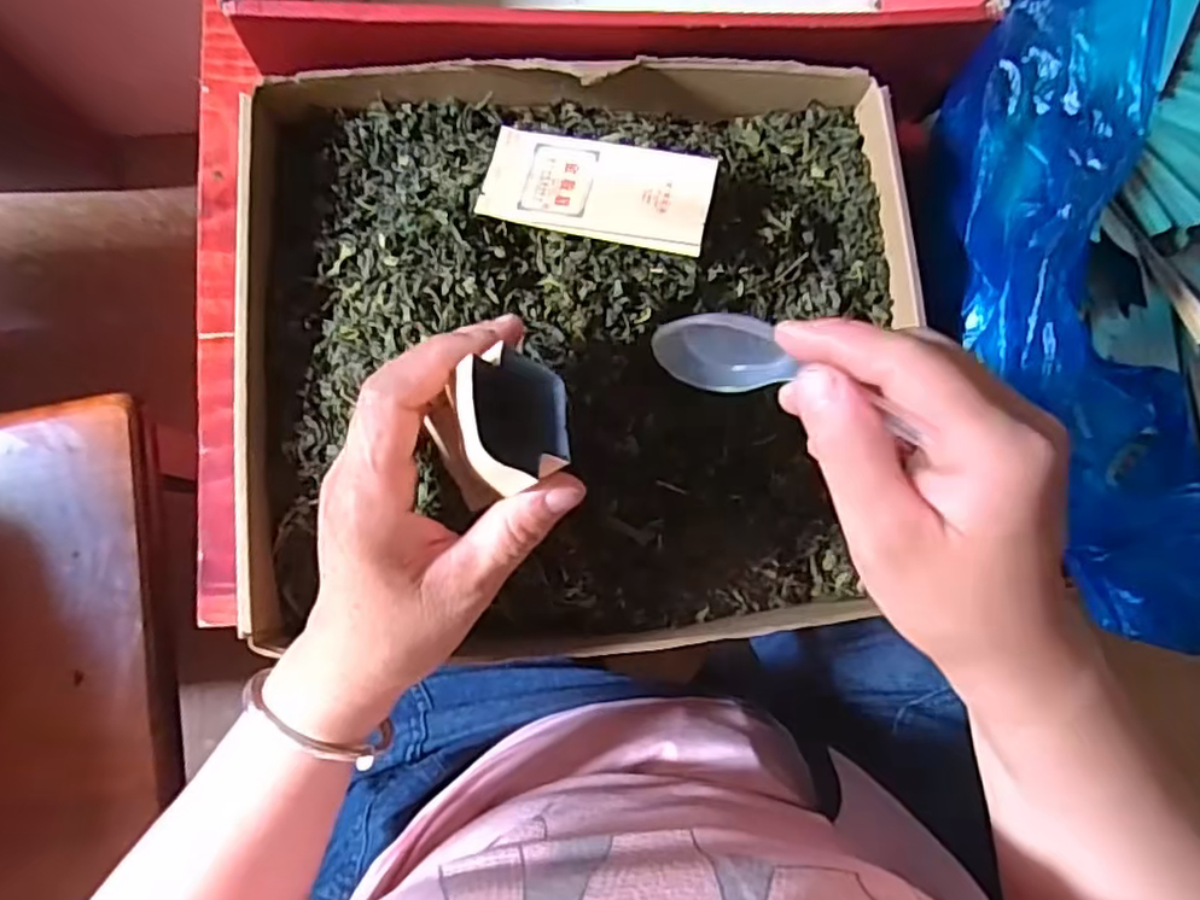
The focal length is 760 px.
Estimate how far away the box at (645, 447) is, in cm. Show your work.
Edges: (237, 318), (924, 314)
True span ≈ 35.1 cm
Span in pixels = √((924 − 237)² + (318 − 314)²) = 687 px
Depth = focal length × true span / span in pixels = 760 × 35.1 / 687 = 38.8 cm
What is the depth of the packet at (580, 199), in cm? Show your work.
Edges: (487, 168), (709, 209)
True span ≈ 11.0 cm
Span in pixels = √((709 − 487)² + (209 − 168)²) = 226 px
Depth = focal length × true span / span in pixels = 760 × 11.0 / 226 = 37.0 cm
